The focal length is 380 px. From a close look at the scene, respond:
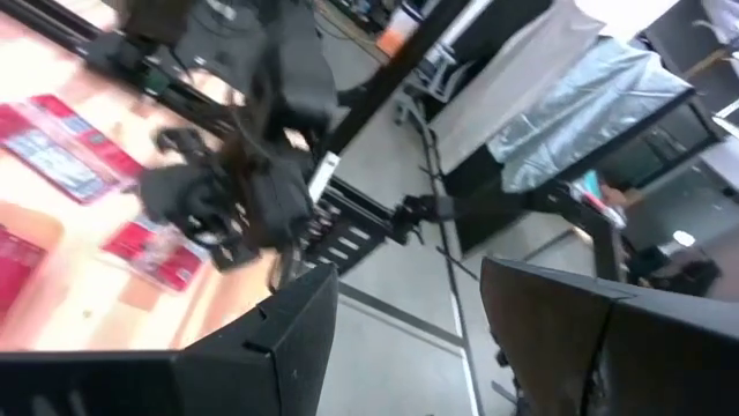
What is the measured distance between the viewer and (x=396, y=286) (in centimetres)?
215.3

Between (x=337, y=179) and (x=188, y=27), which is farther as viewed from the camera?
(x=337, y=179)

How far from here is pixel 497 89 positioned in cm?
307.0

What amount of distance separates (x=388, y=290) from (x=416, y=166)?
1.500 m

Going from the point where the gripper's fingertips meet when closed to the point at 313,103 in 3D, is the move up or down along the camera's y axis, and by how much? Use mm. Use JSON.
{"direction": "up", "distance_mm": 120}

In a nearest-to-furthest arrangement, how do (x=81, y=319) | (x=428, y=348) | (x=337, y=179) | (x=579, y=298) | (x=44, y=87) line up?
1. (x=579, y=298)
2. (x=81, y=319)
3. (x=44, y=87)
4. (x=337, y=179)
5. (x=428, y=348)

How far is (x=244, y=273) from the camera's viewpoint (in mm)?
589

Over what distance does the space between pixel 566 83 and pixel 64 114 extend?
2.724 m

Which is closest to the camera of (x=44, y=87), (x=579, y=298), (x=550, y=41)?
(x=579, y=298)

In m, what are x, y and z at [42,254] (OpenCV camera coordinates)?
(-0.375, 0.049, 0.419)

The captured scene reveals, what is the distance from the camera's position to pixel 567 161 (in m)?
2.250

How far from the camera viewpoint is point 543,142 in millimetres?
2457

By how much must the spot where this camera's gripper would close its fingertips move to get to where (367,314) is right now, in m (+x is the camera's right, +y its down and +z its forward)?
(-0.036, 0.493, 1.748)

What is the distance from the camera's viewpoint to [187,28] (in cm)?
59.4

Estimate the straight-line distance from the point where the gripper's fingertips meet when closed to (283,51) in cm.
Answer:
30.8

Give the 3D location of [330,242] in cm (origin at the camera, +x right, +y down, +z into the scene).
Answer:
(-9.9, 7.1, 87.7)

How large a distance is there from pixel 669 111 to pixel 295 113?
2.278 meters

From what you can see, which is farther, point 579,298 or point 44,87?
point 44,87

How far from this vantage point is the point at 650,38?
137.74 inches

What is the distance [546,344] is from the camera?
69mm

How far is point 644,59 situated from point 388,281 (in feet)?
6.344

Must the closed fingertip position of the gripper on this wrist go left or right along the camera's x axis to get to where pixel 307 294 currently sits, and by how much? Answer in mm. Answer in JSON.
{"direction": "left", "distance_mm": 24}

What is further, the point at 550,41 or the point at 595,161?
the point at 550,41

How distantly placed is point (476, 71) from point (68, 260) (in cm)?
343.9

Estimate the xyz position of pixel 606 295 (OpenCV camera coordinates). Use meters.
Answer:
(0.038, 0.014, 0.060)

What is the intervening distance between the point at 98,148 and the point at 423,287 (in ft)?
6.514

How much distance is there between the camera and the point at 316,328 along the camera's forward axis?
0.280 feet
